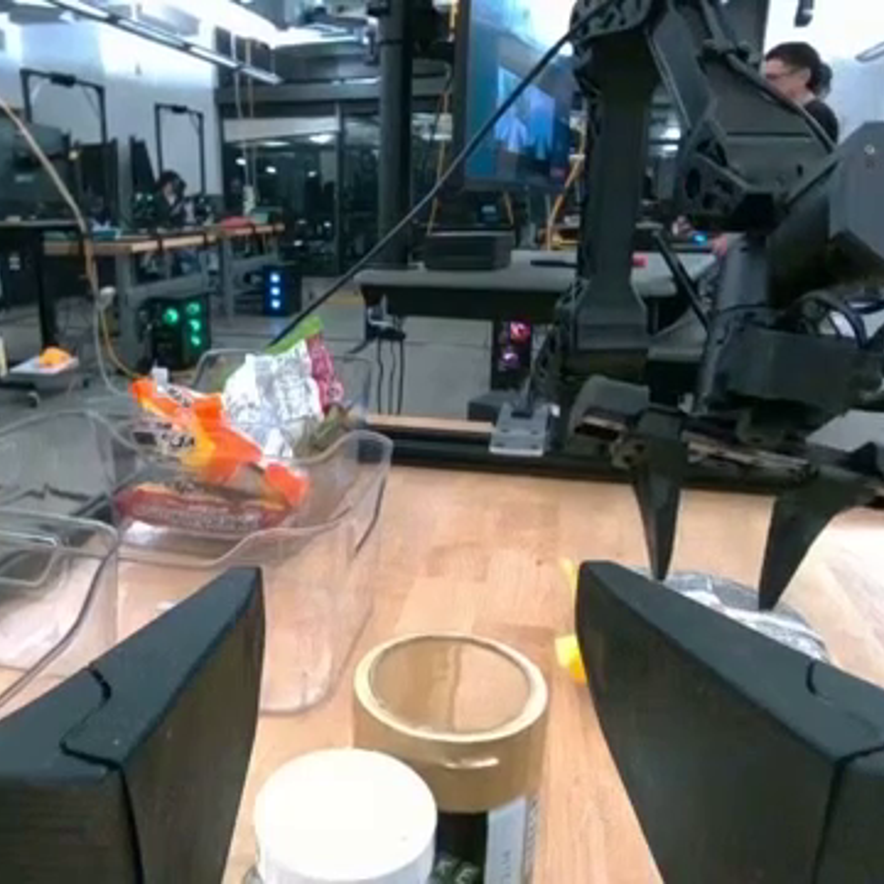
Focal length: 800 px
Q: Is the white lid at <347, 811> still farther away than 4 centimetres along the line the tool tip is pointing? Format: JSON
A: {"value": true}
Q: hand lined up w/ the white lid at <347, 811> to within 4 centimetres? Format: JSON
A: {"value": false}
